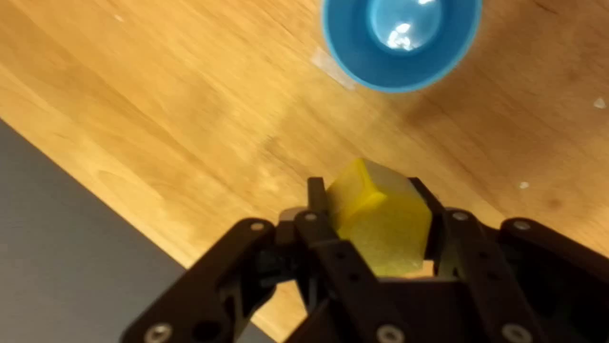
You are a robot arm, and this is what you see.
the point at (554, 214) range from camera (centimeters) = 27.9
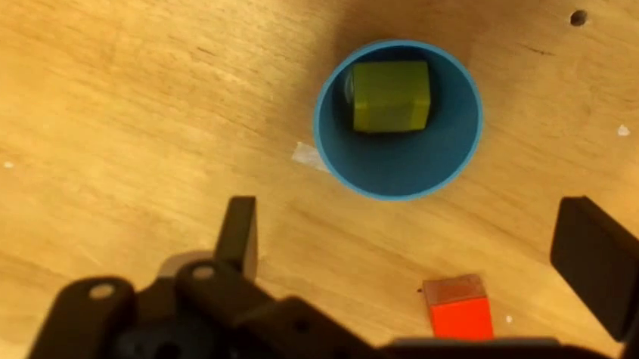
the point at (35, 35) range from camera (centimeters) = 34.5
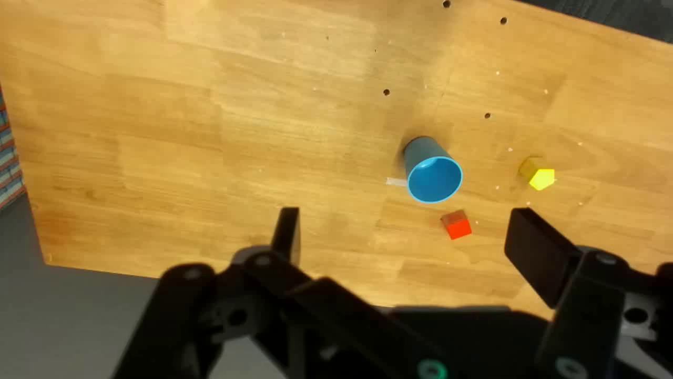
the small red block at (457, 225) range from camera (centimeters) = 68.0
